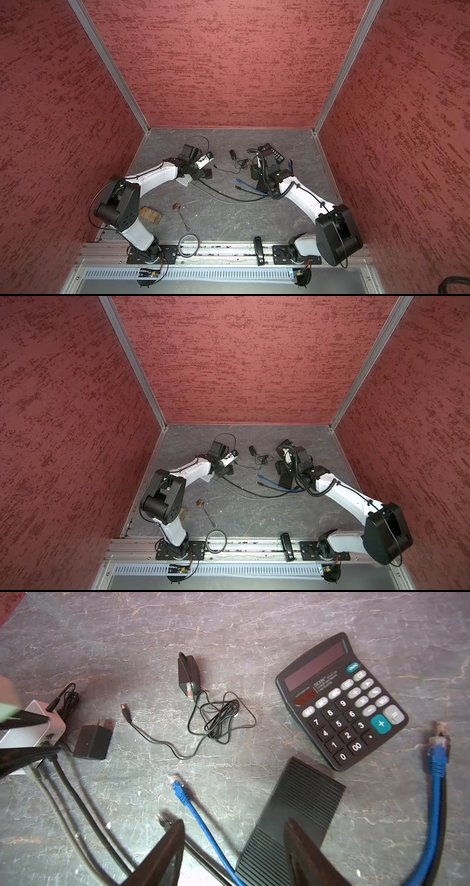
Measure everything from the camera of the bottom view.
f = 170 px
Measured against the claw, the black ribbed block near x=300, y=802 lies right.
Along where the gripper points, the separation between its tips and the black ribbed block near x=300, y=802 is 7.4 centimetres.
